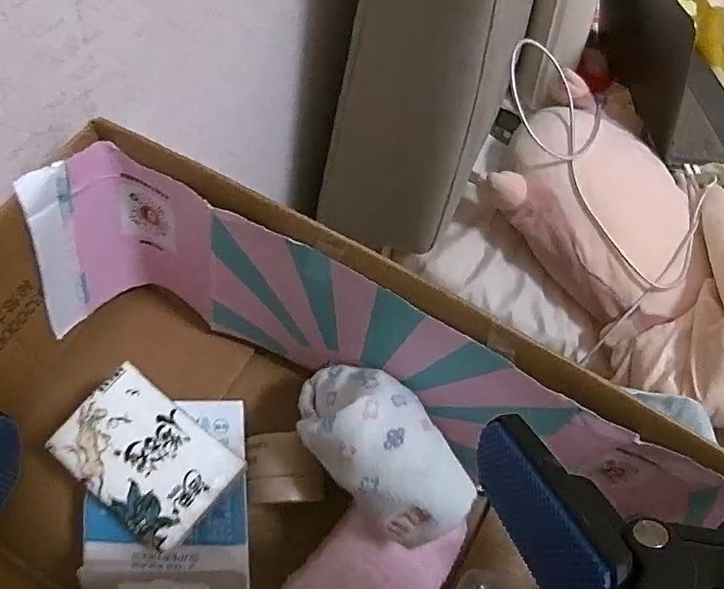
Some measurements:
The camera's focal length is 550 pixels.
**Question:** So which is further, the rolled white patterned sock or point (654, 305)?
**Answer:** Point (654, 305) sits farther back.

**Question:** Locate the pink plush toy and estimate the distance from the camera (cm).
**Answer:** (621, 225), 54.4 cm

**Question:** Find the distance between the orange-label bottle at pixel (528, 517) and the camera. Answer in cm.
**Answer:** I'd need a view that shows the orange-label bottle, and this one doesn't.

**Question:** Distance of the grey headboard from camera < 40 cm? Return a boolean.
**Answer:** true

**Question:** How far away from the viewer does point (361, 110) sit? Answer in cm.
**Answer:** Point (361, 110) sits about 38.6 cm away.

